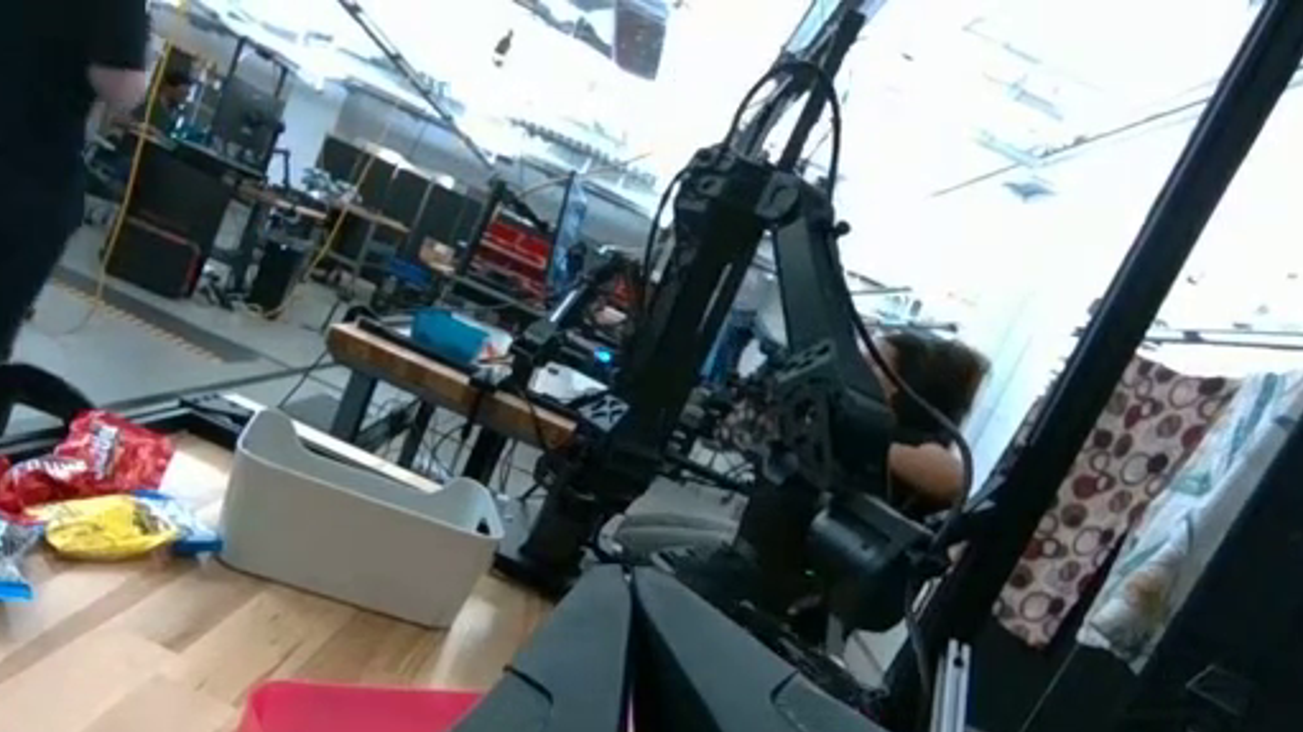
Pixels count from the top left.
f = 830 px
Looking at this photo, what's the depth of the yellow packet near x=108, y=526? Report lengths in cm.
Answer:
51.2cm
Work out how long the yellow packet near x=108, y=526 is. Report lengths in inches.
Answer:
3.0in
